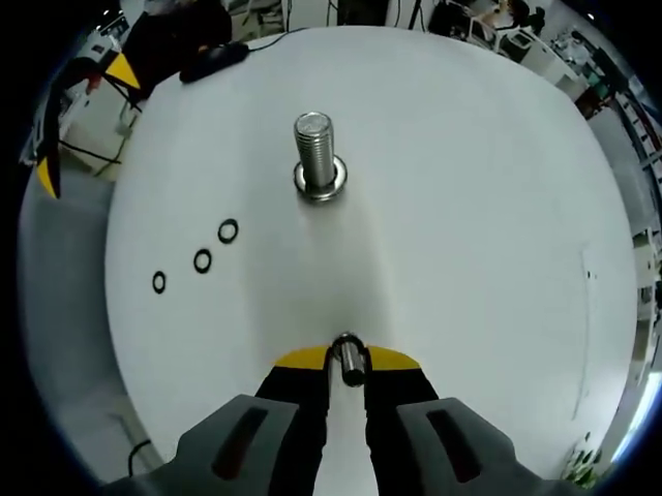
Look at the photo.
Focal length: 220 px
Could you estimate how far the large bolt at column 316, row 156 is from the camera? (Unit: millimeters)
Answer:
102mm
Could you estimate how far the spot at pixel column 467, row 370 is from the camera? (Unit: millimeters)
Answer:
127mm
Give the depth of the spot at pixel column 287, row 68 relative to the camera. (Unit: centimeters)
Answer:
18.4cm
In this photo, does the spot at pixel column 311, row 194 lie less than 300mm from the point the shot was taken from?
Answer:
yes
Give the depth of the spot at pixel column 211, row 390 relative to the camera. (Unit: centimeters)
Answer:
12.2cm
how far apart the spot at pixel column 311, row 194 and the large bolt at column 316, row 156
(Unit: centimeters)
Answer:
3.7cm
